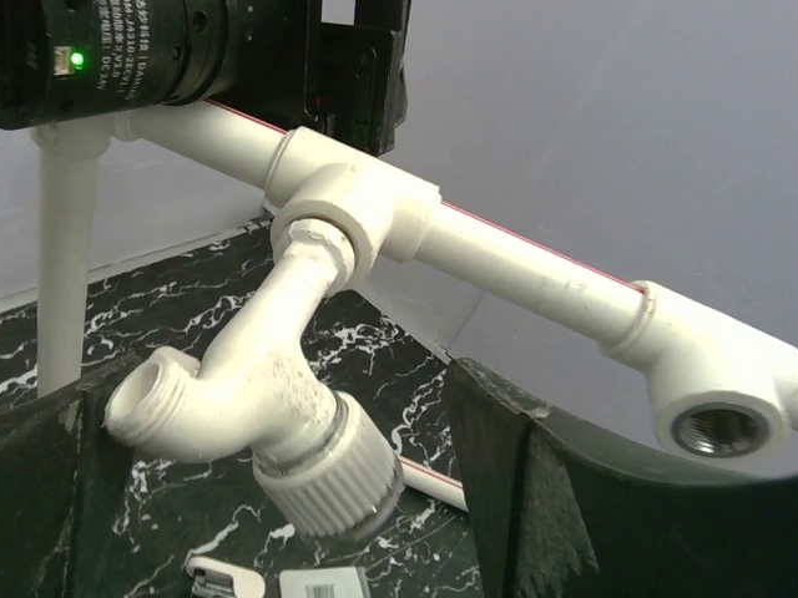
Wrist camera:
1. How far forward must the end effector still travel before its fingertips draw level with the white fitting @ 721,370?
Approx. 1.4cm
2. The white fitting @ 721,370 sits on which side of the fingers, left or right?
Right
